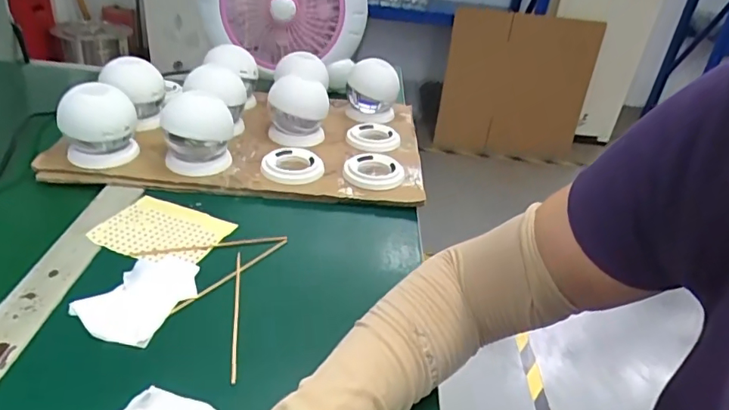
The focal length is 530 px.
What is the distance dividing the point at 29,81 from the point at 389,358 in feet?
3.399

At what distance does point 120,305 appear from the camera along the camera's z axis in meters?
0.422

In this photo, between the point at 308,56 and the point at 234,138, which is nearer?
the point at 234,138

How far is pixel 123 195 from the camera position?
0.571 metres

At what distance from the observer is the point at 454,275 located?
0.372 m

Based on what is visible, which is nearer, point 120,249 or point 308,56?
point 120,249

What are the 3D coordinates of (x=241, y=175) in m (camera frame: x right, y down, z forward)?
(-0.142, -0.034, 0.612)

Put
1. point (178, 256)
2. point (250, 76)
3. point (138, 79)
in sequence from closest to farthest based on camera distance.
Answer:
point (178, 256) < point (138, 79) < point (250, 76)

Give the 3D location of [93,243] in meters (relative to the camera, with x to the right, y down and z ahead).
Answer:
(-0.252, 0.036, 0.492)

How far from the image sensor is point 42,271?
1.476 ft

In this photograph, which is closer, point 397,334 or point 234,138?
point 397,334

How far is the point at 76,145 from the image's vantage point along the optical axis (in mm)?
575

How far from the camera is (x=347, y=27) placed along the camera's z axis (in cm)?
95.3

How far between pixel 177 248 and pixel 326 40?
589 millimetres

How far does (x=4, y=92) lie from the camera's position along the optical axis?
38.90 inches

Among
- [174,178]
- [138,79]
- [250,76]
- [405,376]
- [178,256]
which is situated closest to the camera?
[405,376]

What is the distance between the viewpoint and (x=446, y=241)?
284.3 centimetres

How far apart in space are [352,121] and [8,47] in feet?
2.445

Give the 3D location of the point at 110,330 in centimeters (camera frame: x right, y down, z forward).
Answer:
(-19.1, 9.4, 39.8)

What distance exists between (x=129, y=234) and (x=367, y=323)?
0.280 m

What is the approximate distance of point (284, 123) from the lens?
0.678 metres

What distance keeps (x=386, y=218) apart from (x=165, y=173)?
0.833 feet

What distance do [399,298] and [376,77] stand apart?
1.880ft
